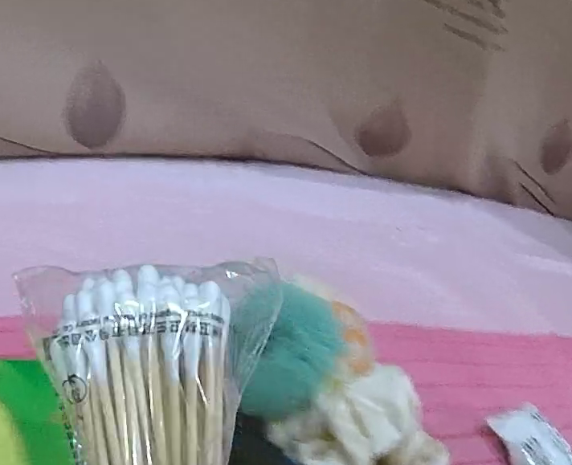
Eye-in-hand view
How much farther pixel (532, 378) is than pixel (161, 340) from the camera: 251 millimetres.
Ranking pixel (70, 385) and pixel (255, 71) by depth, the farther comes out as pixel (255, 71).
Seen from the camera, pixel (536, 264) lies at a depth of 504 millimetres.
The camera is separated from pixel (495, 262) by 476 millimetres.
From where the picture was taken, pixel (491, 379) is about 342 millimetres away.
As the crow flies, pixel (161, 340) to pixel (255, 71) is 375 millimetres.
distance from pixel (532, 378) to pixel (495, 262) is roughly 146 millimetres
